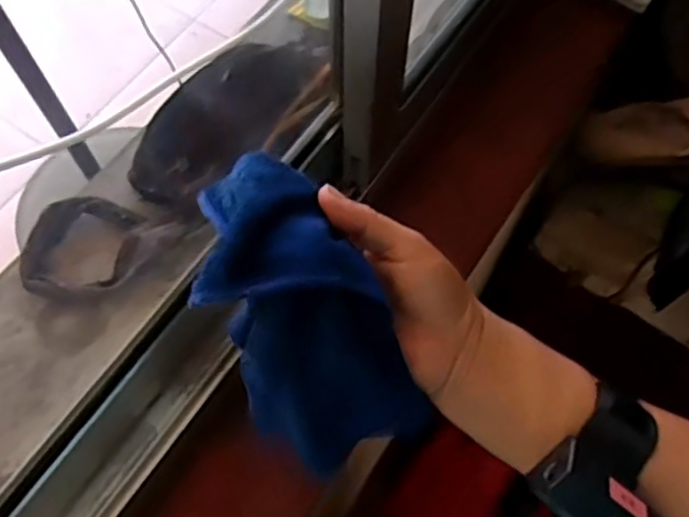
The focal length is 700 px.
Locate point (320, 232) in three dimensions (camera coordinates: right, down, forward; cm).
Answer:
(-1.2, -1.3, 34.3)

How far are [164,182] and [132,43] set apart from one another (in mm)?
1347

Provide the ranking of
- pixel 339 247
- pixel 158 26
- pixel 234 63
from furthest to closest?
pixel 158 26
pixel 234 63
pixel 339 247

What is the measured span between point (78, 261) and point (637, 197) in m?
0.62

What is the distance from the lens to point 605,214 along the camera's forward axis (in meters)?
0.82

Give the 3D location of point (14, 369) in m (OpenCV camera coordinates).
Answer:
(-0.262, 0.089, 0.564)

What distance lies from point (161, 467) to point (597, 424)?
308 millimetres

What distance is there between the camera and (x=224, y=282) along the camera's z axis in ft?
1.04

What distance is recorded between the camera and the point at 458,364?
36.8cm

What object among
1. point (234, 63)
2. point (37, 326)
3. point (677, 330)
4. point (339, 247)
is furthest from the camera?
point (677, 330)

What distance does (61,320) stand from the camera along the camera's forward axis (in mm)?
583

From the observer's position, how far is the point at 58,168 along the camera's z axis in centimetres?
137.1

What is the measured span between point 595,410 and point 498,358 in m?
0.06

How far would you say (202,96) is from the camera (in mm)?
629

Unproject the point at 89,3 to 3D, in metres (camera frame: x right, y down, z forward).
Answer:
(-0.631, -0.629, 1.747)

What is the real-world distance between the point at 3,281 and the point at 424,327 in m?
0.39

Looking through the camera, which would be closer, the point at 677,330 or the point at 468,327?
the point at 468,327

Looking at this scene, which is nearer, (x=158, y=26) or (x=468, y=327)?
(x=468, y=327)

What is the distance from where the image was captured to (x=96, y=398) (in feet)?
1.54

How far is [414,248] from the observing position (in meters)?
0.36

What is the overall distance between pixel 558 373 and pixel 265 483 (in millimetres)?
258

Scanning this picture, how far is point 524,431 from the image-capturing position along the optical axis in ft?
1.21

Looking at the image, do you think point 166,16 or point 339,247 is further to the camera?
point 166,16
